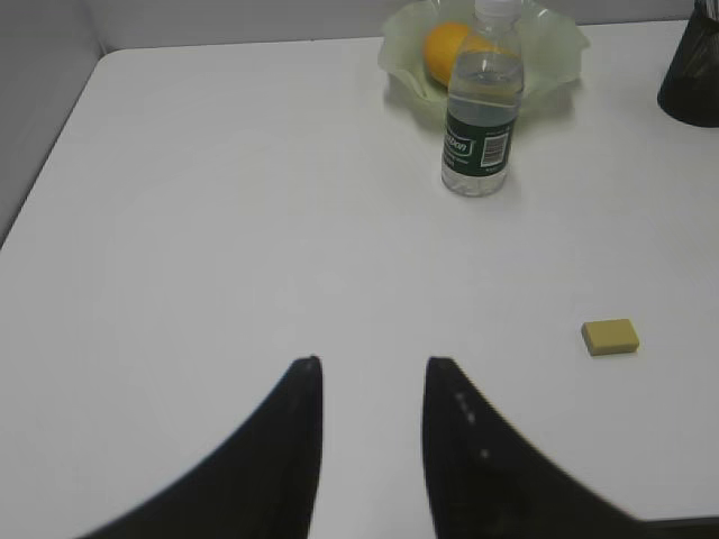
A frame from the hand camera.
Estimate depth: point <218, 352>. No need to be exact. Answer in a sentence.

Point <218, 352> is at a depth of 40 cm.

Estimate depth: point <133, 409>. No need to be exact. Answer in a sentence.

Point <133, 409> is at a depth of 37 cm.

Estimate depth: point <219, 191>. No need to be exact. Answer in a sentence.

Point <219, 191> is at a depth of 51 cm.

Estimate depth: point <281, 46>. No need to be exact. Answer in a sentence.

Point <281, 46> is at a depth of 68 cm.

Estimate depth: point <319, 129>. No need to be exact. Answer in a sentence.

Point <319, 129> is at a depth of 57 cm.

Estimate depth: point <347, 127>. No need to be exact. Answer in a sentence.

Point <347, 127> is at a depth of 57 cm.

